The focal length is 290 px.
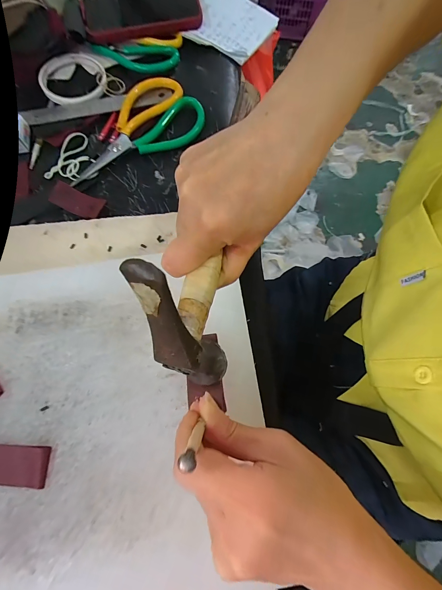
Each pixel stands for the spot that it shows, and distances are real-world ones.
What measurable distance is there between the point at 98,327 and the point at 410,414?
0.254m

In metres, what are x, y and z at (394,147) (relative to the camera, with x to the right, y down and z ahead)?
(0.834, -0.708, 1.382)

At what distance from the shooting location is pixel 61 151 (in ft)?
1.176

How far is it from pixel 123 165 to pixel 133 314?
8.55 inches

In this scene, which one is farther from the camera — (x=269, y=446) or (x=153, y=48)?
(x=153, y=48)

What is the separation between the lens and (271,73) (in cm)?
57.5

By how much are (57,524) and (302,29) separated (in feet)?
7.202

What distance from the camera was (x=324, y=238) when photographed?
116.7cm

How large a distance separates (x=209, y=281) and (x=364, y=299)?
16.9 centimetres

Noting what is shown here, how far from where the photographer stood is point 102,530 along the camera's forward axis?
0.655ft

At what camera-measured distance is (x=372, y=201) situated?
1.261 meters

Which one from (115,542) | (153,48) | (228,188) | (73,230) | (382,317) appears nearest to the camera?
(228,188)

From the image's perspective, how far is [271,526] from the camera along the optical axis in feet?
0.408

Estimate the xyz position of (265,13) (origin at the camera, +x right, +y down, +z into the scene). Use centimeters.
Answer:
(7.3, -45.8, 46.9)

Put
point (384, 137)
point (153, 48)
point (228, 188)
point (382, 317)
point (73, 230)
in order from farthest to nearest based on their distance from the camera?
point (384, 137) > point (153, 48) > point (73, 230) > point (382, 317) > point (228, 188)

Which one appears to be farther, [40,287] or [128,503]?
[40,287]

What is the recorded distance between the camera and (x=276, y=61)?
1.562 m

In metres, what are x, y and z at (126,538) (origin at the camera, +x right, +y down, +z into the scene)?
(-0.065, 0.168, 0.199)

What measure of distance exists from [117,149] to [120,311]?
222mm

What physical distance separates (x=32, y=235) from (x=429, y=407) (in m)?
0.378

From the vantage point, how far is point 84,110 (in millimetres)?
376

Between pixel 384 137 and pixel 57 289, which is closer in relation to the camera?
pixel 57 289

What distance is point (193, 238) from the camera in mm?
165
